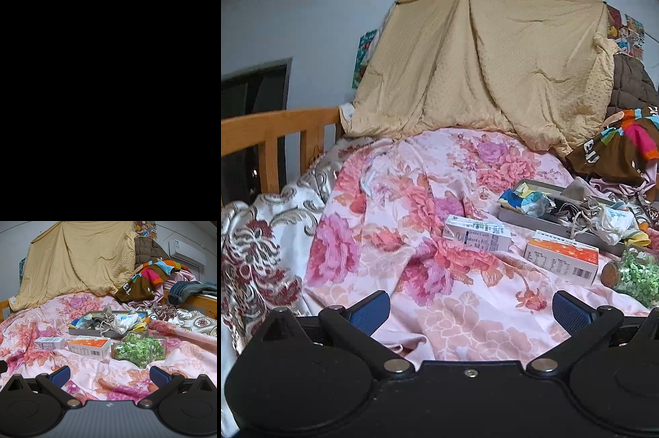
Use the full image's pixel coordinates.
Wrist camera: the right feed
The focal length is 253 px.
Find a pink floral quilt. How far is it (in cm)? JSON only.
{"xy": [435, 270], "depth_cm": 31.0}
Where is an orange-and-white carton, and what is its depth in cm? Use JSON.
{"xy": [563, 258], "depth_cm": 39.9}
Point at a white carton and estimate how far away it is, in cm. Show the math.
Position in the image: (477, 232)
Edge pixels: (444, 228), (511, 241)
Size in pixels = √((511 − 444)² + (241 − 228)²) = 68 px
Real size ≈ 11.3 cm
Depth = focal length × real size / size in pixels = 253 × 11.3 / 68 = 42.0 cm
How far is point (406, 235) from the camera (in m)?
0.326
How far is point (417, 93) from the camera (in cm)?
98.4
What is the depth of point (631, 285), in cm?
36.5
